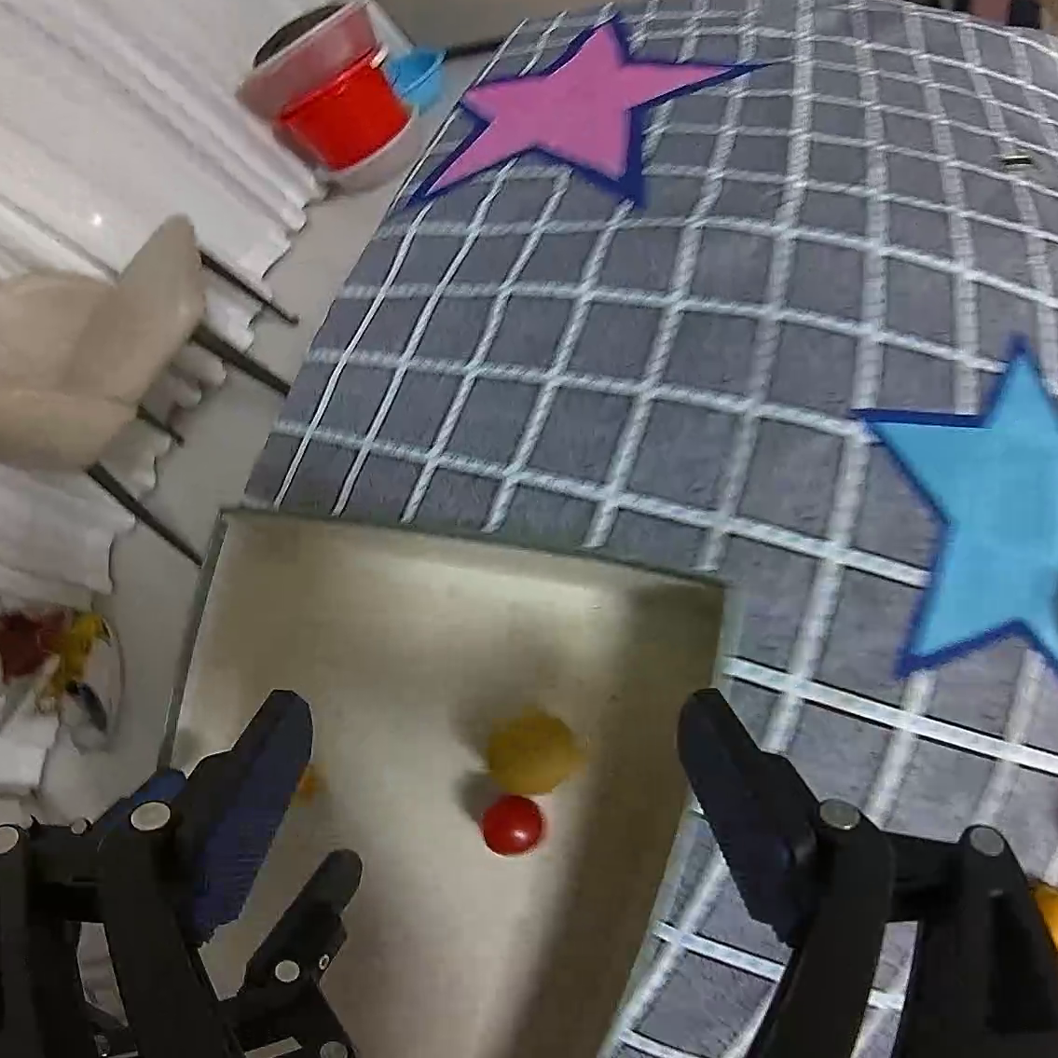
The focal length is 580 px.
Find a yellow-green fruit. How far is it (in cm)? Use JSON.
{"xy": [535, 751], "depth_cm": 15.7}
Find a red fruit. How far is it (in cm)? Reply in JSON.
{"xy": [515, 823], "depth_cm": 15.7}
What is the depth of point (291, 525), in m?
0.225
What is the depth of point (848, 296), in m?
0.171
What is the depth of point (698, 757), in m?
0.094
